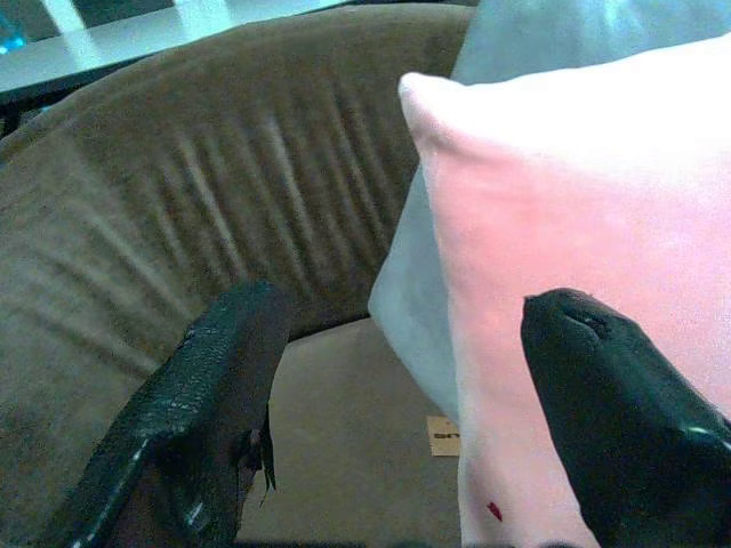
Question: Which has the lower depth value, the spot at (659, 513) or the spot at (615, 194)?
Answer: spot at (659, 513)

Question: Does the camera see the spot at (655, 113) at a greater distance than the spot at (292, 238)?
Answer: No

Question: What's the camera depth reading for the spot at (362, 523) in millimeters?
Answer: 419

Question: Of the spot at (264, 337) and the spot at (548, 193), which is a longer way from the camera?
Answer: spot at (548, 193)

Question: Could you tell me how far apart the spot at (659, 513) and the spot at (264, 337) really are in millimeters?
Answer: 66

